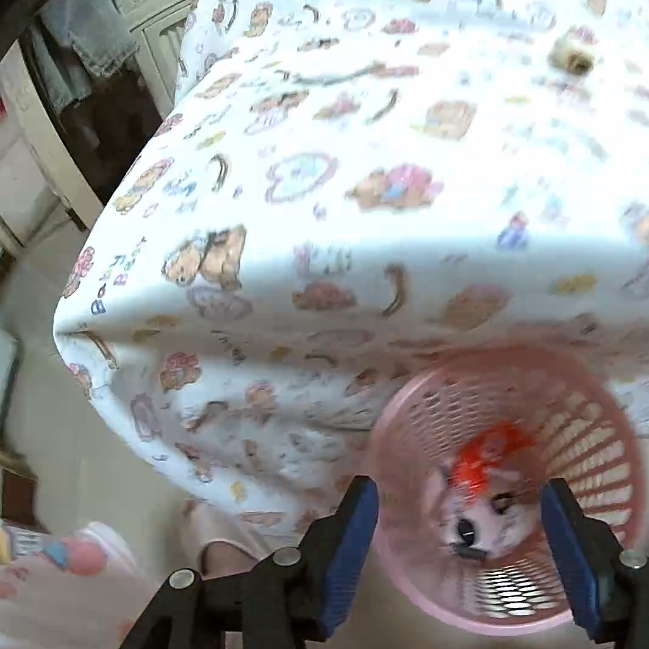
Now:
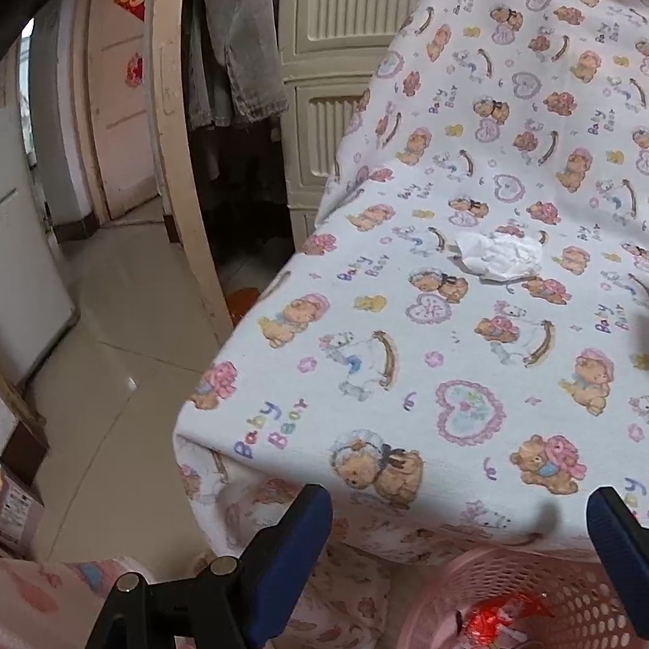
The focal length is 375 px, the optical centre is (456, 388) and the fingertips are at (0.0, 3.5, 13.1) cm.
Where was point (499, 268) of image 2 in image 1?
[341, 69]
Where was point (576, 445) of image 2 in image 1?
[428, 168]
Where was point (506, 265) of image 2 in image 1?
[349, 65]
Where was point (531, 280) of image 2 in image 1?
[378, 70]
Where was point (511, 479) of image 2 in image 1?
[345, 211]
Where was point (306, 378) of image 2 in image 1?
[148, 220]
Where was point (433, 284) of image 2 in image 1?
[273, 103]
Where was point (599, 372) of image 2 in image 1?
[457, 112]
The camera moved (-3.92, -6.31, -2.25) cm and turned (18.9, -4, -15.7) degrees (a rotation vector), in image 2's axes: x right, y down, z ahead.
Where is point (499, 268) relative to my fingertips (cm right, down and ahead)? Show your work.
In image 1: (341, 69)
Lens distortion: too large to triangulate
Depth by eye: about 23.4 cm
Right of the camera: about 2.8 cm
Down from the camera: about -7.8 cm
From the fingertips = (right, down, depth) - fingertips = (2.8, -7.8, 23.4) - (0.0, 3.5, 13.1) = (2.8, -11.3, 10.3) cm
Would closing now pinch that exact spot? no
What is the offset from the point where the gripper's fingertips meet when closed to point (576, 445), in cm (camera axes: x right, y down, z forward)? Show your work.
In image 1: (428, 168)
Lens distortion: too large to triangulate
Depth by eye: about 16.4 cm
Right of the camera: about 5.5 cm
Down from the camera: about 2.6 cm
From the fingertips = (right, down, depth) - fingertips = (5.5, 2.6, 16.4) - (0.0, 3.5, 13.1) = (5.5, -0.9, 3.3) cm
Would closing now pinch that exact spot? no
